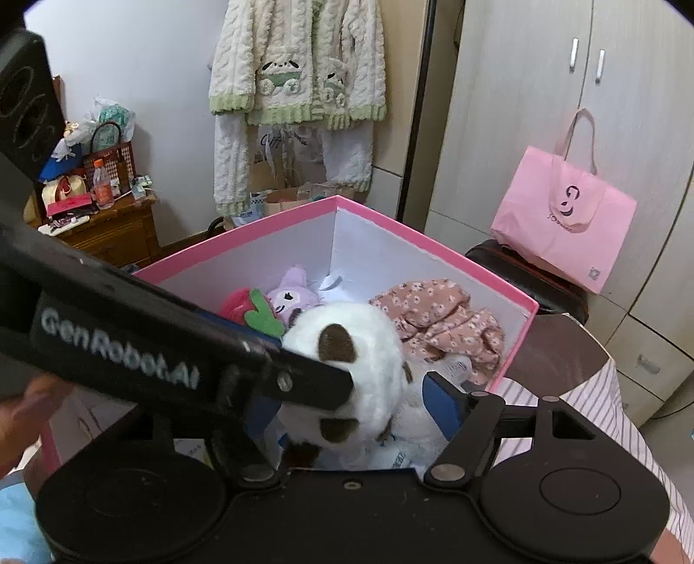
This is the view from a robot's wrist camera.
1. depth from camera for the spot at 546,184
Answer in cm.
63.1 cm
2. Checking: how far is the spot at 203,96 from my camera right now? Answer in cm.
108.7 cm
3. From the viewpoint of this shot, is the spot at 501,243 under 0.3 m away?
no
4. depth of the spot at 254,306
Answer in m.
0.215 m
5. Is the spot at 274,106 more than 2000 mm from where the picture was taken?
no
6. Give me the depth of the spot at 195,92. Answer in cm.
104.9 cm
